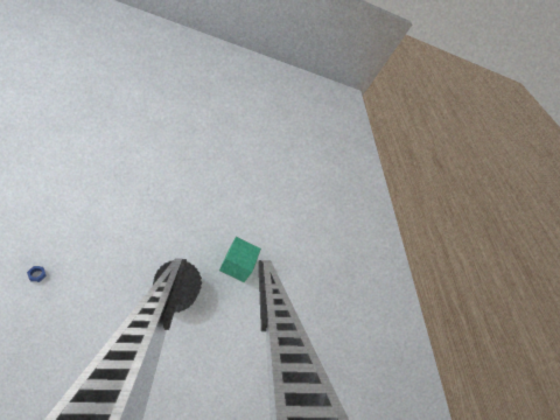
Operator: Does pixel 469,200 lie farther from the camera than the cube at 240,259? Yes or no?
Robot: Yes
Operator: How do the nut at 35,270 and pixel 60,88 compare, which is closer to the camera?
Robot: The nut at 35,270
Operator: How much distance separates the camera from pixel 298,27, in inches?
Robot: 24.6 inches
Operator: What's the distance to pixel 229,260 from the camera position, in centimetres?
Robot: 31.2 centimetres
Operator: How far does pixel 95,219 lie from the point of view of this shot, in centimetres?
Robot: 30.8 centimetres
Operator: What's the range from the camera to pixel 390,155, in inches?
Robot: 92.2 inches
